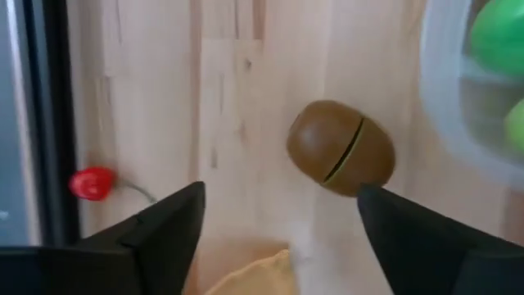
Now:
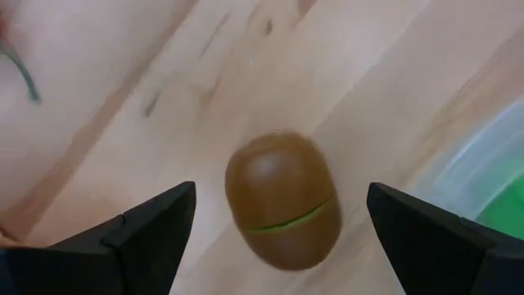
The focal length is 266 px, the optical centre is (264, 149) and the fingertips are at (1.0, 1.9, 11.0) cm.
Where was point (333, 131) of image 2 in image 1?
[337, 85]
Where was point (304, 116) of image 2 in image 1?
[310, 91]
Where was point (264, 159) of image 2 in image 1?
[304, 131]
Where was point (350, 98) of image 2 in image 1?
[331, 60]
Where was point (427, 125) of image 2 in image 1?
[401, 36]
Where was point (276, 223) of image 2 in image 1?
[337, 162]
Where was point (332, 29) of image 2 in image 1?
[285, 33]
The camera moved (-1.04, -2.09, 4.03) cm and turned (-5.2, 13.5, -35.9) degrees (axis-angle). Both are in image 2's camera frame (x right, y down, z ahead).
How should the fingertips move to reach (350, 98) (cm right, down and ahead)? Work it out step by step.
In image 1: (331, 60)
Lens distortion: small
Without the rotation = (331, 60) rotated by (5.2, -13.5, 35.9) degrees = (317, 76)
Parallax in x = 317 - 350 = -33 px
Pixels from centre = 317 - 264 = 53 px
Depth = (focal length * move right - pixels from centre * move ahead) / parallax = (266 * (-1.04) - 53 * 4.03) / (-33) = (-276.64 - 213.59) / (-33) = -490.23 / (-33) = 14.9 cm
Right of the camera = (x - centre x) * depth / focal length = (350 - 264) * 14.9 / 266 = 4.8 cm
Down from the camera = (y - centre y) * depth / focal length = (98 - 149) * 14.9 / 266 = -2.9 cm
From the fingertips = (right, down, depth) - fingertips = (4.8, -2.9, 14.9) - (1.0, 1.9, 11.0) = (3.8, -4.8, 3.9) cm
Between the fingers? no
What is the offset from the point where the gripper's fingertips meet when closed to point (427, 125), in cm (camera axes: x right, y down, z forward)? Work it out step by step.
In image 1: (401, 36)
Lens distortion: small
Without the rotation = (401, 36) rotated by (5.2, -13.5, 35.9) degrees = (377, 99)
Parallax in x = 377 - 427 = -50 px
Pixels from centre = 377 - 264 = 113 px
Depth = (focal length * move right - pixels from centre * move ahead) / parallax = (266 * (-1.04) - 113 * 4.03) / (-50) = (-276.64 - 455.39) / (-50) = -732.03 / (-50) = 14.6 cm
Right of the camera ~ 9.1 cm
Down from the camera ~ -1.3 cm
From the fingertips = (right, down, depth) - fingertips = (9.1, -1.3, 14.6) - (1.0, 1.9, 11.0) = (8.1, -3.2, 3.6) cm
Between the fingers? no
